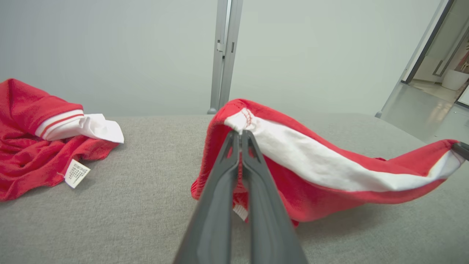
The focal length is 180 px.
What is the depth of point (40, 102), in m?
0.225
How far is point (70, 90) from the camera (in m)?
0.569
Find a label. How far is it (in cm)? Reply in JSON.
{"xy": [77, 171], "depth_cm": 20.6}
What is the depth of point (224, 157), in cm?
8.1
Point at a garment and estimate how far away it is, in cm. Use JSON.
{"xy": [329, 180], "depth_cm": 12.2}
